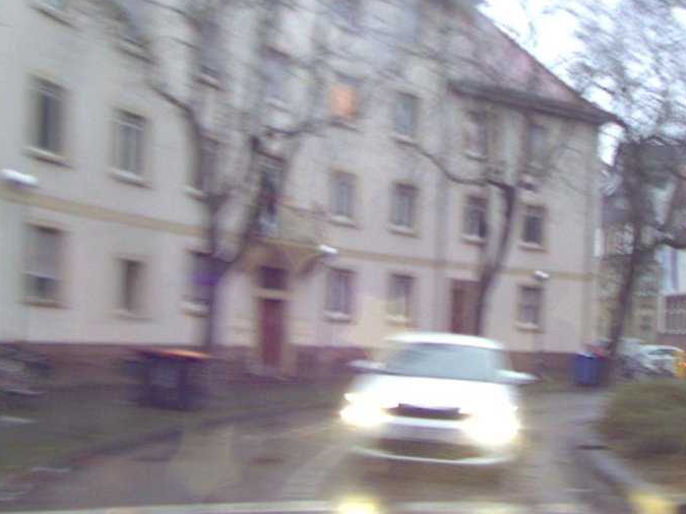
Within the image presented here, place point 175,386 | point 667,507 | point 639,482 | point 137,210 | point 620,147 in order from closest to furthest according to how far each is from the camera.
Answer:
point 667,507 < point 639,482 < point 175,386 < point 137,210 < point 620,147

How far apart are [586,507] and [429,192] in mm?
26414

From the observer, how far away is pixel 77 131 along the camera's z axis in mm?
23157

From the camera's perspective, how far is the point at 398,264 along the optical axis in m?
34.3

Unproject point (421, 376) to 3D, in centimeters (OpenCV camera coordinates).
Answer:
(91, 133, 1157)

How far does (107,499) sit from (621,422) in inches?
341

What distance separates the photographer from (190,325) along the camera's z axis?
26.8 meters

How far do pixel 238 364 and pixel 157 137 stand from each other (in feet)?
21.6

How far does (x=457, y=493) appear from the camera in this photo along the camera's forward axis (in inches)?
400

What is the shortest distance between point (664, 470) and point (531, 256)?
28.4 m

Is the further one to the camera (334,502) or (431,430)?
(431,430)

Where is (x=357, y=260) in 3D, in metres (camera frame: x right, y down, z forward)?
(0.46, 0.12, 32.91)

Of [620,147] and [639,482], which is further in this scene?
[620,147]

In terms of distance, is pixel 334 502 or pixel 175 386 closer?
pixel 334 502

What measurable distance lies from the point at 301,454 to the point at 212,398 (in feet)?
27.5

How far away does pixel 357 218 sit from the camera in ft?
108

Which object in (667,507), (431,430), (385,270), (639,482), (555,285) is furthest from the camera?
(555,285)

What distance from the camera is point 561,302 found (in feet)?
129

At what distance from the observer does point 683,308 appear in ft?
240

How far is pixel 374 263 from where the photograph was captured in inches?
1321

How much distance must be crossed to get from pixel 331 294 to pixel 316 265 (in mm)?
2520

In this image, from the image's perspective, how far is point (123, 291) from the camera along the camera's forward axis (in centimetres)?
2485

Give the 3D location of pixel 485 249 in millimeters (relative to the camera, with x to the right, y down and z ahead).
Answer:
(4512, -222, 31980)
